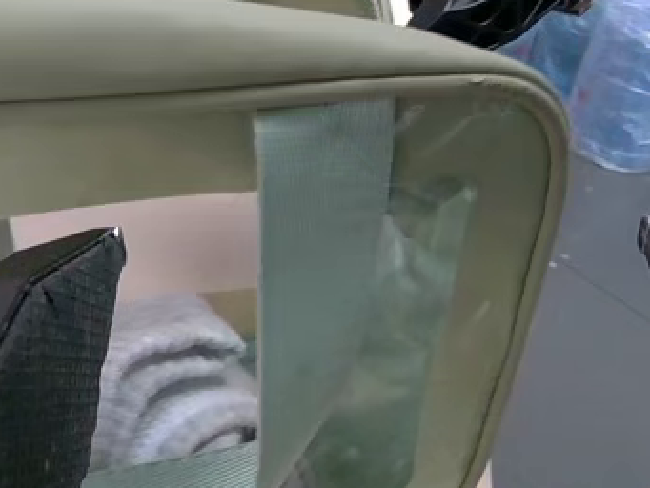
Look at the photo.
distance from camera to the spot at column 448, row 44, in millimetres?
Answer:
Approximately 137 millimetres.
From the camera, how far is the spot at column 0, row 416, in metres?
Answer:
Its depth is about 0.066 metres.
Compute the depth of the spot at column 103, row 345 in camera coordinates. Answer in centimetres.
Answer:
About 9.7 centimetres.
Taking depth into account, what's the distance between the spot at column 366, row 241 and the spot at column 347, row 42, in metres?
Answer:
I get 0.039 metres.
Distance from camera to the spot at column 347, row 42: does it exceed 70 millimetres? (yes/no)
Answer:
Yes
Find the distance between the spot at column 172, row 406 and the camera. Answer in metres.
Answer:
Estimated at 0.223 metres.
